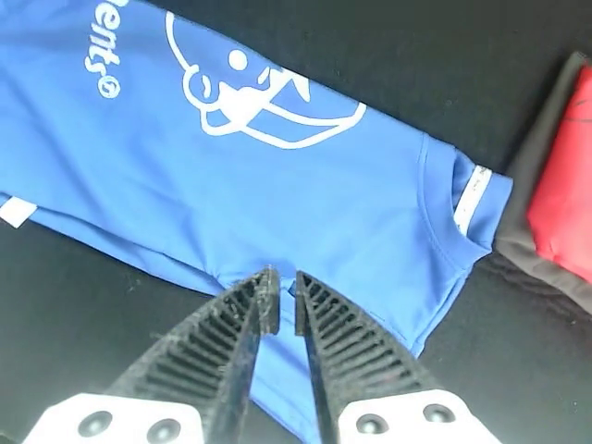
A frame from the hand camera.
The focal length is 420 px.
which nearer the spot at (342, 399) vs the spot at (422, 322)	The spot at (342, 399)
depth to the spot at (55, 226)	27.3 centimeters
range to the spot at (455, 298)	29.9 centimeters
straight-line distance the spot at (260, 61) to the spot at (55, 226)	17.2 centimeters
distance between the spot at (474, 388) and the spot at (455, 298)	6.9 centimeters
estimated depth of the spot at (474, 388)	30.6 centimeters
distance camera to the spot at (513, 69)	28.8 centimeters
